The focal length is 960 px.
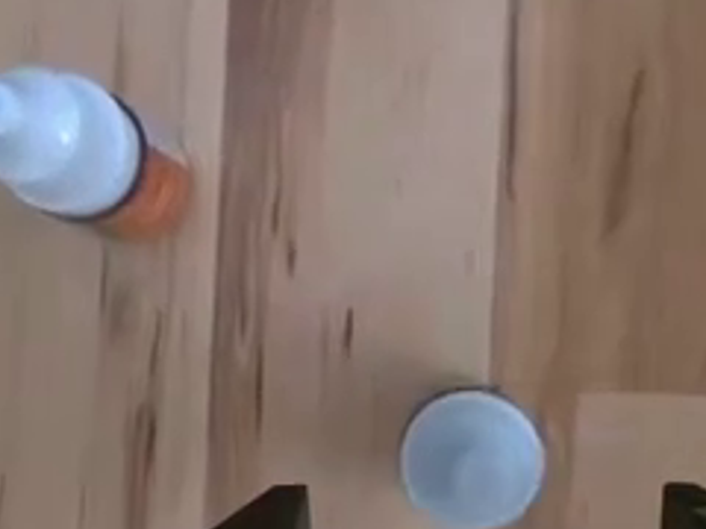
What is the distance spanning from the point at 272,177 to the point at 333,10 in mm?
28

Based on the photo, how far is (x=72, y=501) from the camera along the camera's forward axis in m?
0.154

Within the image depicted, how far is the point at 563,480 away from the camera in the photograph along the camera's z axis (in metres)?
0.146

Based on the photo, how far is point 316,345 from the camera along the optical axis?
15.2 cm

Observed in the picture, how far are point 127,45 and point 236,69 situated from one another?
1.8 cm

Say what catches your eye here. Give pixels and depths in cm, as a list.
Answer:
- orange-labelled small bottle (77,151): 11.8 cm
- small white-capped bottle (472,462): 10.8 cm

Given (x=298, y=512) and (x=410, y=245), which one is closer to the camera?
(x=298, y=512)

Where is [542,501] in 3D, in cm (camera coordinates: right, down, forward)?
(3.0, 3.7, 14.6)

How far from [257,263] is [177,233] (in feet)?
0.045

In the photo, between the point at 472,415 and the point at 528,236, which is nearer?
the point at 472,415

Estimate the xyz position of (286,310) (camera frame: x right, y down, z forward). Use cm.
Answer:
(-1.0, 0.8, 15.3)

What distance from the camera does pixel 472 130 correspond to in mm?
153

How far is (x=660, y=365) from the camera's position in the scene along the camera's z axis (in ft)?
0.480

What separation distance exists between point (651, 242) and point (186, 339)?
75mm

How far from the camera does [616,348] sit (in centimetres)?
14.7

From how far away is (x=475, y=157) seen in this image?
0.152 m

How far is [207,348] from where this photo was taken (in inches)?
6.05
